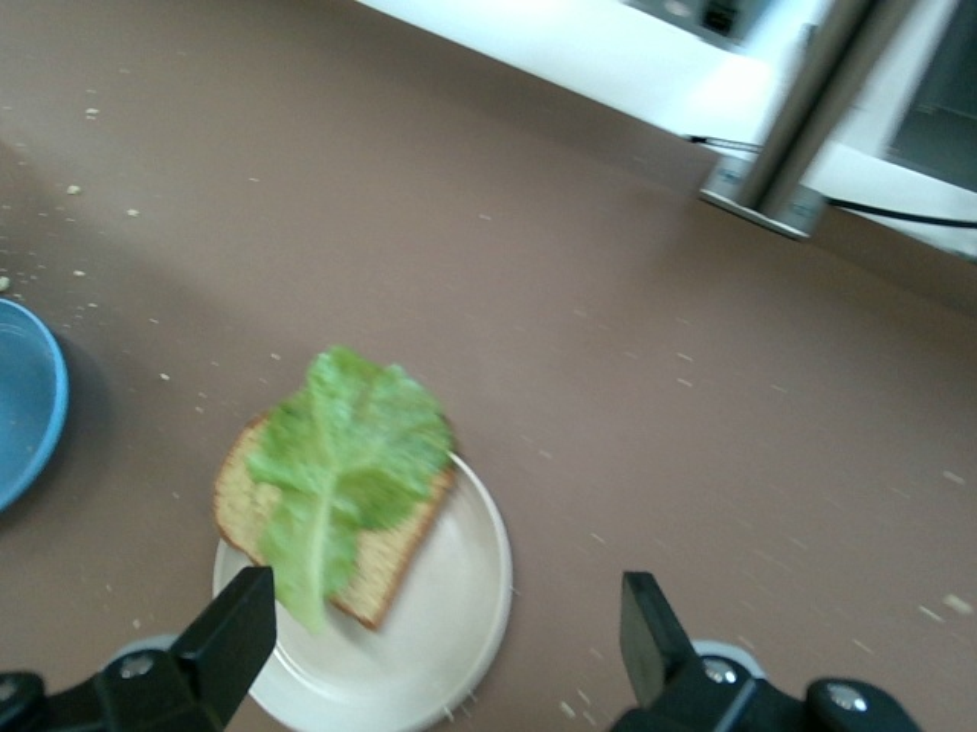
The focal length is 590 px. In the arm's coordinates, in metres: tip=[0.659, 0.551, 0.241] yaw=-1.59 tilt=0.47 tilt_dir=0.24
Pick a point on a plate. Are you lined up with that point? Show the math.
Plate: pixel (460, 612)
Spot straight below the gripper: (522, 576)
Error right in the image: about -0.041 m
Error up in the image: about -0.022 m
Image right, in the arm's axes = (cos(yaw), sin(yaw)) = (cos(-1.59), sin(-1.59)) = (-0.019, -1.000)
Image up, in the arm's axes = (-sin(yaw), cos(yaw)) = (1.000, -0.019)
Move = error right * image right + error up * image up = -0.041 * (-0.019, -1.000) + (-0.022) * (1.000, -0.019) = (-0.021, 0.041) m
Target = tip + move = (0.659, 0.551) + (-0.021, 0.041) = (0.638, 0.592) m
Length of the move = sqrt((-0.021)^2 + 0.041^2) = 0.046 m
Lined up (within 0.02 m)? 0.046 >= 0.02, so no
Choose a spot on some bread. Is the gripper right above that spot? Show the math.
Bread: pixel (400, 540)
Spot straight below the gripper: (522, 576)
Error right in the image: about -0.077 m
Error up in the image: about 0.024 m
Image right, in the arm's axes = (cos(yaw), sin(yaw)) = (cos(-1.59), sin(-1.59)) = (-0.019, -1.000)
Image up, in the arm's axes = (-sin(yaw), cos(yaw)) = (1.000, -0.019)
Move = error right * image right + error up * image up = -0.077 * (-0.019, -1.000) + 0.024 * (1.000, -0.019) = (0.025, 0.077) m
Target = tip + move = (0.659, 0.551) + (0.025, 0.077) = (0.684, 0.628) m
Length of the move = sqrt(0.025^2 + 0.077^2) = 0.081 m
Lined up (within 0.02 m)? 0.081 >= 0.02, so no
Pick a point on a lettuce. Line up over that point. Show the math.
Lettuce: pixel (344, 459)
Spot straight below the gripper: (522, 576)
Error right in the image: about -0.112 m
Error up in the image: about 0.075 m
Image right, in the arm's axes = (cos(yaw), sin(yaw)) = (cos(-1.59), sin(-1.59)) = (-0.019, -1.000)
Image up, in the arm's axes = (-sin(yaw), cos(yaw)) = (1.000, -0.019)
Move = error right * image right + error up * image up = -0.112 * (-0.019, -1.000) + 0.075 * (1.000, -0.019) = (0.077, 0.111) m
Target = tip + move = (0.659, 0.551) + (0.077, 0.111) = (0.736, 0.662) m
Length of the move = sqrt(0.077^2 + 0.111^2) = 0.135 m
Lined up before the move (within 0.02 m)? 0.135 >= 0.02, so no
